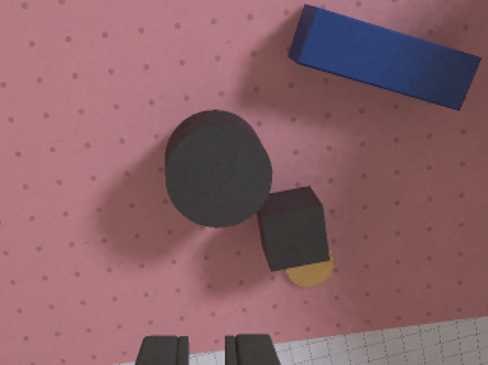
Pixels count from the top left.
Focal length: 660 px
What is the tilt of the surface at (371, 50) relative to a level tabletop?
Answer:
Roughly 0°
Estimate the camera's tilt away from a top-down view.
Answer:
Roughly 19°
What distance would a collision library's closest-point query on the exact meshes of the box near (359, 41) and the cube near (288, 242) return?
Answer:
Roughly 48 millimeters
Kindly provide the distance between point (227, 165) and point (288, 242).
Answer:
Roughly 41 millimeters
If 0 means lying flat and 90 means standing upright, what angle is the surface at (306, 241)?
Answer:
Roughly 0°
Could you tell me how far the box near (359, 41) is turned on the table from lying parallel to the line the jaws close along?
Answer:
Roughly 17°
